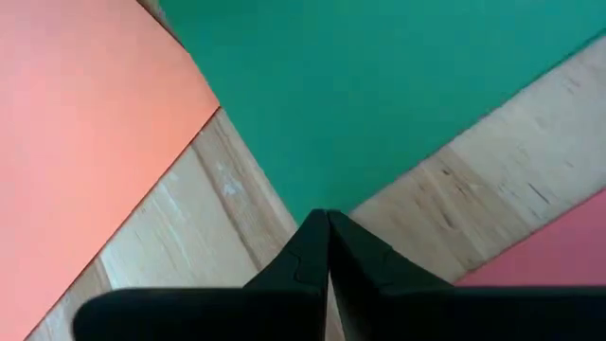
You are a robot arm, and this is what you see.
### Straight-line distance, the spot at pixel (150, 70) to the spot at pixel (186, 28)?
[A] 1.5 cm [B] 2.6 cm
B

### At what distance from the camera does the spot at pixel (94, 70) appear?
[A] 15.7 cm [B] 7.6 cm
A

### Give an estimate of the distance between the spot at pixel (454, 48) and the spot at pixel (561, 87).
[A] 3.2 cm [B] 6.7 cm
A

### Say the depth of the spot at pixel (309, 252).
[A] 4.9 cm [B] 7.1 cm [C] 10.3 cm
B

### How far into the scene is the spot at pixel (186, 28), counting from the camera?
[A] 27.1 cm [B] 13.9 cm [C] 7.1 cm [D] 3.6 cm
B

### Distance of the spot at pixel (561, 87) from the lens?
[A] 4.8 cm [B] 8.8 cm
B

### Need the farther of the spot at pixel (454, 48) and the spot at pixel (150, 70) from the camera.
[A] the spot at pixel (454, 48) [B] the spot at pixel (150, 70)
B

